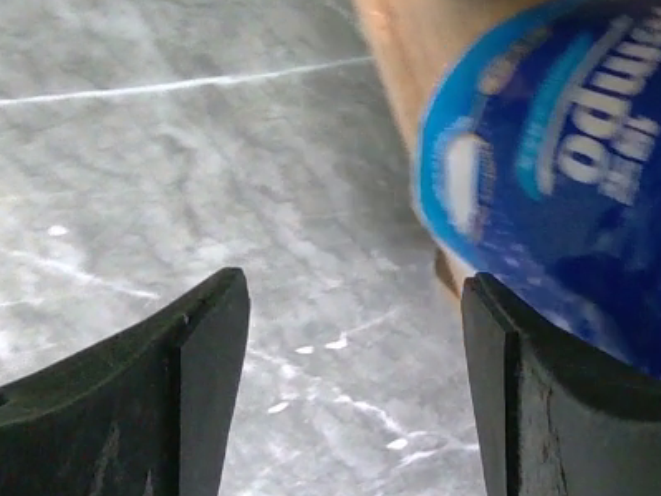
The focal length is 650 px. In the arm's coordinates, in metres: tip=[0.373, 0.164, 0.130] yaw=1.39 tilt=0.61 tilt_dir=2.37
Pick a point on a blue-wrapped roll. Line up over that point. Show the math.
Blue-wrapped roll: pixel (617, 158)
Where the gripper would land: (259, 137)
Offset right in the picture: about 0.039 m
Offset up in the picture: about 0.033 m, ignoring height (the point only appears below the landing spot because of the viewpoint)
Picture right, in the arm's axes = (cos(yaw), sin(yaw)) = (cos(1.39), sin(1.39)) = (0.180, 0.984)
Picture up, in the arm's axes = (-sin(yaw), cos(yaw)) = (-0.984, 0.180)
Move = offset right * picture right + offset up * picture up = 0.039 * (0.180, 0.984) + 0.033 * (-0.984, 0.180) = (-0.025, 0.044) m
New position = tip + move = (0.373, 0.164) + (-0.025, 0.044) = (0.348, 0.208) m
Distance to move = sqrt((-0.025)^2 + 0.044^2) = 0.051 m
Already lined up (within 0.02 m)? 0.051 >= 0.02, so no
